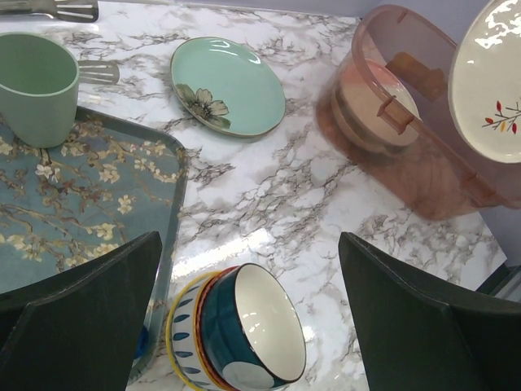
Operator: Would the mug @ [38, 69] be cut away before the middle if you cropped the photo bit by bit from its left side?
Robot: Yes.
Operator: Suppose the image is cut down the middle and the two halves trade places. Would the mug then sit in the left-hand half?
Robot: No.
Operator: To spot the dark-green floral tray @ [80, 197] near the beginning of an edge-to-edge sweep of the photo, should the sweep begin at the right or left edge?
Robot: Left.
